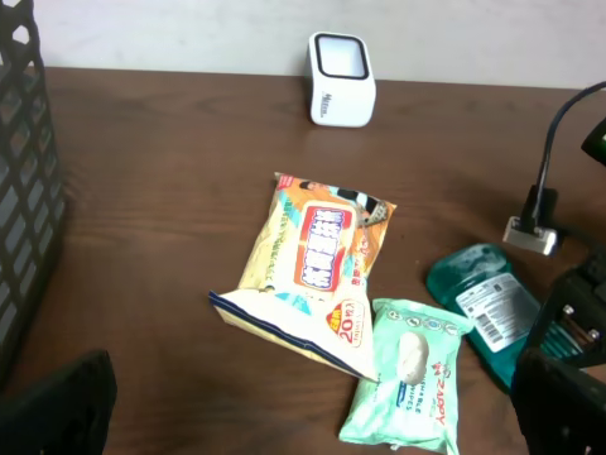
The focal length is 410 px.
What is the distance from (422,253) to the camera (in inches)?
17.10

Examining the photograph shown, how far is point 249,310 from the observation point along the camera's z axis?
0.309 m

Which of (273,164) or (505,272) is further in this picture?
(273,164)

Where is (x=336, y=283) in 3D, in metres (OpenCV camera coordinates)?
(0.028, 0.047, 0.343)

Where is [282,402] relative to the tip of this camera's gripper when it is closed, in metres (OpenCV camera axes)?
(-0.016, 0.096, 0.209)

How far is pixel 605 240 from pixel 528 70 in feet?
1.343

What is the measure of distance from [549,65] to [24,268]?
88.1 centimetres

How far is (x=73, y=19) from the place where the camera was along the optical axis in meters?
0.549

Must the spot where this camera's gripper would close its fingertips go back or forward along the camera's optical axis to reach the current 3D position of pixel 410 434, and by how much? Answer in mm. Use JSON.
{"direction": "forward", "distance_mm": 190}

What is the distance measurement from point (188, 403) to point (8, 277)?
0.477 ft

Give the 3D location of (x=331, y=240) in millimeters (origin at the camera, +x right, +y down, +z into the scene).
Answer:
(25, 12, 366)

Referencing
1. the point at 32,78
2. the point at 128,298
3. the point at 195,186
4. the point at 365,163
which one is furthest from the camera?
the point at 365,163

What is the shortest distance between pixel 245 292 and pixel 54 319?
0.151 m

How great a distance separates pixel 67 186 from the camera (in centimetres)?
42.2

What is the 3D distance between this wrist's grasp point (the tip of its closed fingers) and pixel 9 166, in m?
0.246

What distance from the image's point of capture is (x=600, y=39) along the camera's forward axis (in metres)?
0.745

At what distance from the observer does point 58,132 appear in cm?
48.0

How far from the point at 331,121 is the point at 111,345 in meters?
0.397

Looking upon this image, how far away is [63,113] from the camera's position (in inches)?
19.98

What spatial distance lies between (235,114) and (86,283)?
0.308m

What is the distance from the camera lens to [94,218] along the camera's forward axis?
1.309ft

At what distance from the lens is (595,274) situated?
289mm

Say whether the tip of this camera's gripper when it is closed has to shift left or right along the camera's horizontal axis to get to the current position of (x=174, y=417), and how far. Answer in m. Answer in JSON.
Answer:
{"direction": "left", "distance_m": 0.090}

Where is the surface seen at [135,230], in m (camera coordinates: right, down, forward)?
(-0.161, 0.003, 0.396)

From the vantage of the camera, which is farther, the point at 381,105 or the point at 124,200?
the point at 381,105

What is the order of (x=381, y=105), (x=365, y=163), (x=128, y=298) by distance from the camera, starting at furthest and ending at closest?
1. (x=381, y=105)
2. (x=365, y=163)
3. (x=128, y=298)

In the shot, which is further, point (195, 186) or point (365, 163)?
point (365, 163)
